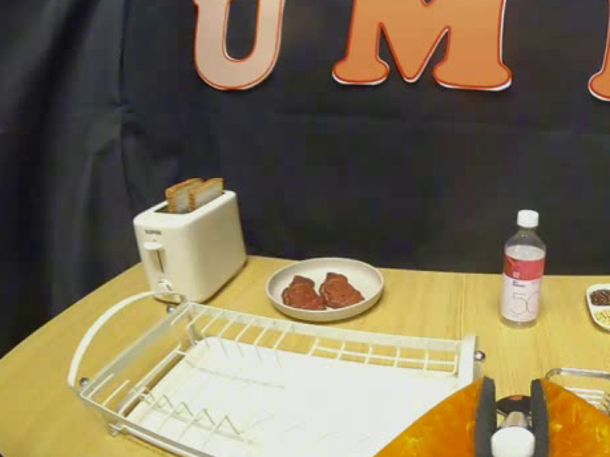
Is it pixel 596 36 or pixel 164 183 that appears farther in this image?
pixel 164 183

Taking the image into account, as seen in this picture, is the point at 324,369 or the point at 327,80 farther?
the point at 327,80

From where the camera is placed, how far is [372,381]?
1.581 ft

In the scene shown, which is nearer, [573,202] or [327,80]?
[573,202]

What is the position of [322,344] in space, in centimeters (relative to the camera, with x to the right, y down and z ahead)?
(1.3, 17.6, 57.4)

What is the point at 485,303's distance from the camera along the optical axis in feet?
2.056

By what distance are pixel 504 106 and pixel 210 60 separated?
2.139ft

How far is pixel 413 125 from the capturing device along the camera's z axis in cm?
76.1

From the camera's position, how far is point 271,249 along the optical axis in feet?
3.217

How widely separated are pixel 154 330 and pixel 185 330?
0.113 m

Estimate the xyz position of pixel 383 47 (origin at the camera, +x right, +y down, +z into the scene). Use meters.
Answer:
(0.120, -0.385, 0.745)

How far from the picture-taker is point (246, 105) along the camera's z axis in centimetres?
90.2

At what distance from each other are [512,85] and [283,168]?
1.600ft

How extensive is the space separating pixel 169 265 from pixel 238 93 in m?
0.452

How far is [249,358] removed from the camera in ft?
1.835

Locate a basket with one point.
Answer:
[588, 389]

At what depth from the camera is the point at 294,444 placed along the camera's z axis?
400 millimetres

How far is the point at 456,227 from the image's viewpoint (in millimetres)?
785
